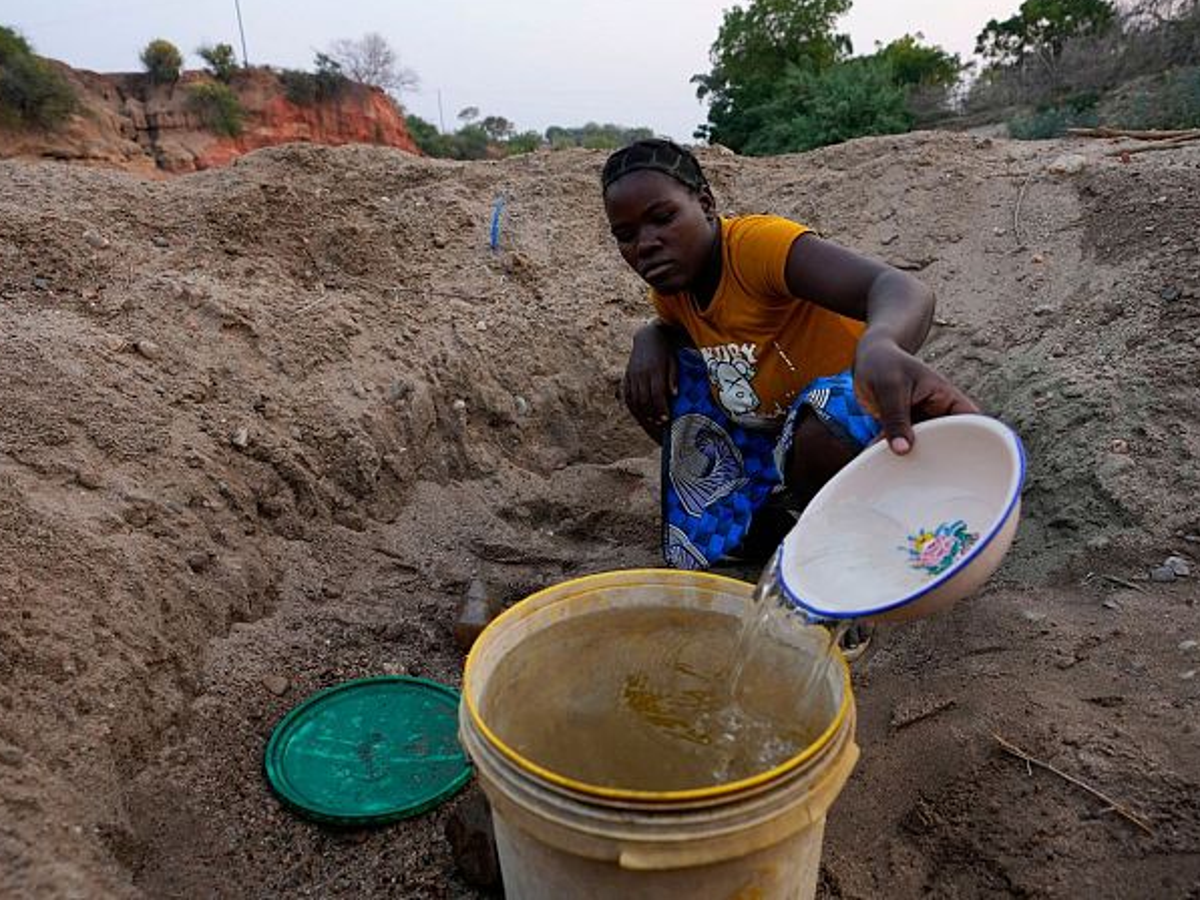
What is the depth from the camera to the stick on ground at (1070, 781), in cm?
145.7
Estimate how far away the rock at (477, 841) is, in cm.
165.3
